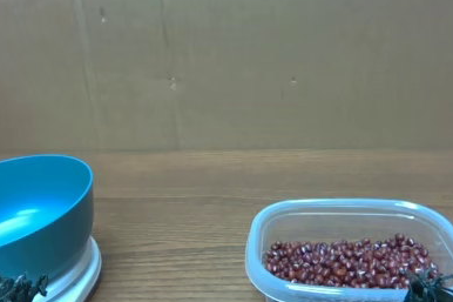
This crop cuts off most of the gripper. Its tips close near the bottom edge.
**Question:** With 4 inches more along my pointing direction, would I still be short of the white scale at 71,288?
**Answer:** yes

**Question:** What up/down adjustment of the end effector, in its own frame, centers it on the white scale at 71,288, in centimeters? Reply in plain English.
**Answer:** In the tool frame, the vertical correction needed to align with the white scale at 71,288 is 17.3 centimeters down.

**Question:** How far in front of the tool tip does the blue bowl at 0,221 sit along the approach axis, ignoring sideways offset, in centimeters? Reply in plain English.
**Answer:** Along where the gripper points, the separation between its tips and the blue bowl at 0,221 is 26.1 centimeters.

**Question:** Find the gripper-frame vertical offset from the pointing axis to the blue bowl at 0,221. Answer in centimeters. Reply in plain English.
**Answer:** The up/down offset of the blue bowl at 0,221 from the tool axis, in gripper coordinates, is 15.4 centimeters down.

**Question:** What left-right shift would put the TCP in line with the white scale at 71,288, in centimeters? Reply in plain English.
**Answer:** Measured left/right from the fingertips, the white scale at 71,288 sits 13.3 centimeters to the left.

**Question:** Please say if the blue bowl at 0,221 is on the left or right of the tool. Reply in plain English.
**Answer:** With the gripper as reference, the blue bowl at 0,221 sits to the left.

